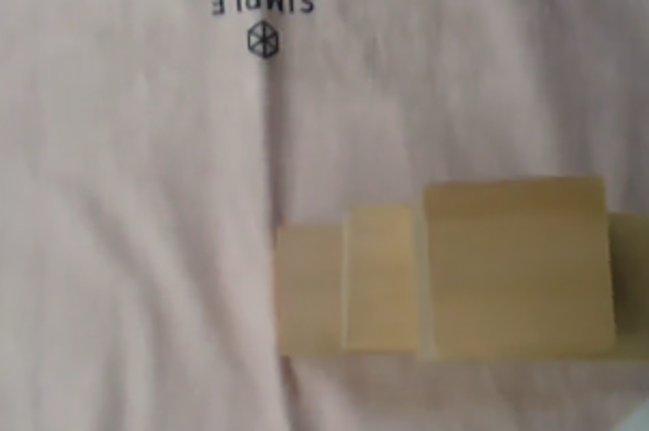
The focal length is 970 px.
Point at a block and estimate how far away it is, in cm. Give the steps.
Position in the image: (380, 233)
Opposite edges: (380, 205), (380, 352)
Apparent span = 352 − 205 = 147 px
Actual span ≈ 5.9 cm
Distance = focal length × actual span ÷ apparent span = 970 × 5.9 ÷ 147 = 38.9 cm
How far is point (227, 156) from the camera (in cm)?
49.0
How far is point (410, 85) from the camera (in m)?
0.49
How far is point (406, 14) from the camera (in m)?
0.49
